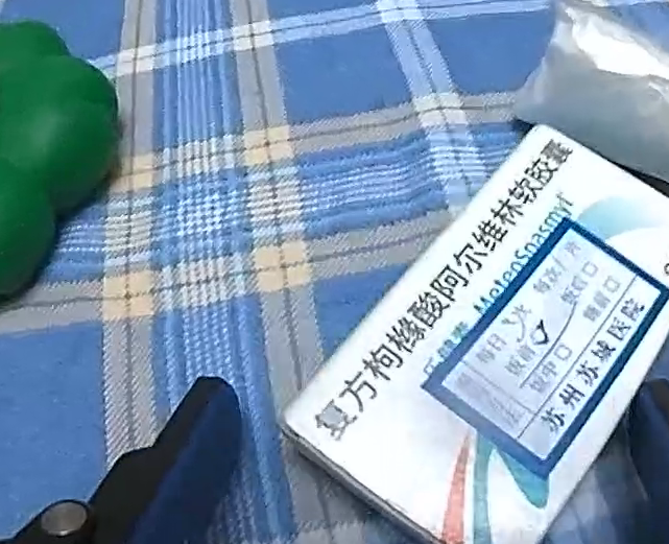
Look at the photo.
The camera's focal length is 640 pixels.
Estimate how far point [532, 536] lies from point [591, 311] in the physical scene. Answer in inches. Tell me briefly.

The real-world distance between point [591, 311] and point [532, 536] is approximately 1.7 inches.

Please compute the straight-line distance between point [27, 280] and point [135, 522]. Answer in inches. Tell me briefly.

distance from point [27, 280] to point [135, 522] is roughly 3.5 inches

Okay, point [125, 459] versus point [591, 311]: which one's closer to the camera? Tell me briefly.

For point [125, 459] versus point [591, 311], closer to the camera is point [125, 459].

